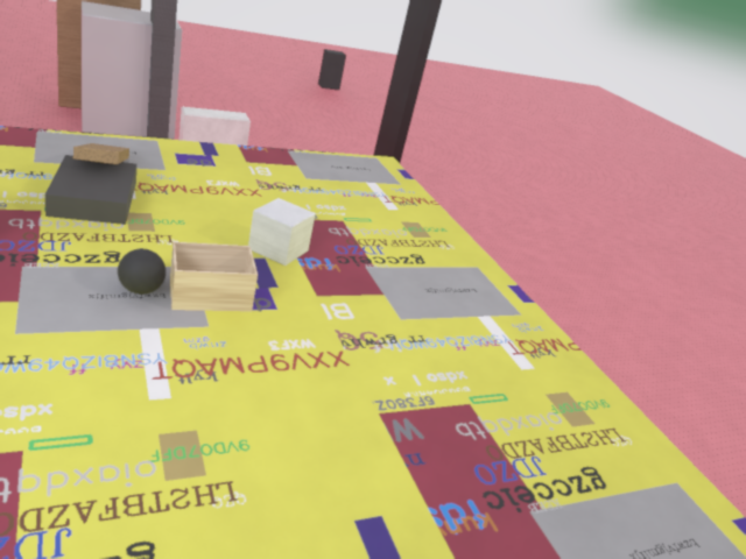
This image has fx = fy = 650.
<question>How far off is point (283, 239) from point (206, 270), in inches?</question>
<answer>3 inches</answer>
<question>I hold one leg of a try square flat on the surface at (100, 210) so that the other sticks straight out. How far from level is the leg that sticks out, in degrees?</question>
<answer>0°</answer>
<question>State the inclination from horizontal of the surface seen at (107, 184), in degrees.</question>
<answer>0°</answer>
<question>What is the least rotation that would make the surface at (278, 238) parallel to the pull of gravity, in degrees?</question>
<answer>0°</answer>
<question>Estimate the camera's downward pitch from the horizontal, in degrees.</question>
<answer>29°</answer>
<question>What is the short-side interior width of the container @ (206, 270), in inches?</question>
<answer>2 inches</answer>
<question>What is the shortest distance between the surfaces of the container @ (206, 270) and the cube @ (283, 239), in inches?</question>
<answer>2 inches</answer>
